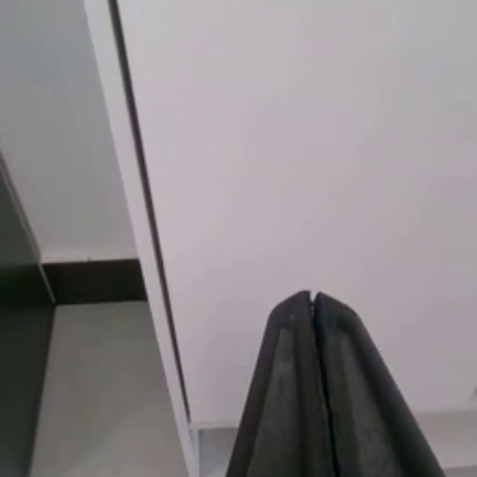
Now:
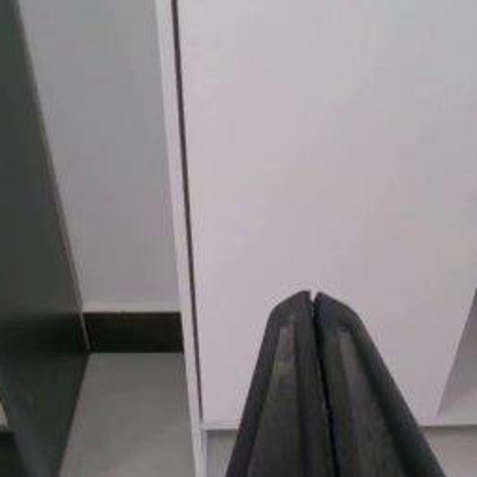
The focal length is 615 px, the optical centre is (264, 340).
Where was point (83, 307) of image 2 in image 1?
[41, 257]
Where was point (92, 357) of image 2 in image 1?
[60, 311]
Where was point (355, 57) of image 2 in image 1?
out of view
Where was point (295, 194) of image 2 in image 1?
[303, 170]
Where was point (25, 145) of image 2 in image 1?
out of view
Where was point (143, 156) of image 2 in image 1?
[96, 74]
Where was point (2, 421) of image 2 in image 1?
out of view
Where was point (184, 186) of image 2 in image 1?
[144, 165]
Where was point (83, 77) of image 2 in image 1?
out of view
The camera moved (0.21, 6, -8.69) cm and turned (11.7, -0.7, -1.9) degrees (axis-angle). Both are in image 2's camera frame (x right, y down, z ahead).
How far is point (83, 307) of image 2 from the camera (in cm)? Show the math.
Match in image 1: (41, 257)
Lens distortion: small
With the camera's turn undone = (41, 257) rotated by (-11.7, 0.7, 1.9) degrees = (52, 376)
Disparity in y = 376 - 307 = 69 px
Pixels from centre = 376 - 340 = 36 px
Depth = (focal length * move down - pixels from centre * move ahead) / disparity = (615 * 6 - 36 * (-8.69)) / 69 = (3690 - (-312.84)) / 69 = 4002.84 / 69 = 58.0 cm
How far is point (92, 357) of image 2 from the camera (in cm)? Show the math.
Match in image 1: (60, 311)
Lens distortion: small
With the camera's turn undone = (60, 311) rotated by (-11.7, 0.7, 1.9) degrees = (65, 431)
Disparity in y = 431 - 357 = 74 px
Pixels from centre = 431 - 340 = 91 px
Depth = (focal length * move down - pixels from centre * move ahead) / disparity = (615 * 6 - 91 * (-8.69)) / 74 = (3690 - (-790.79)) / 74 = 4480.79 / 74 = 60.6 cm
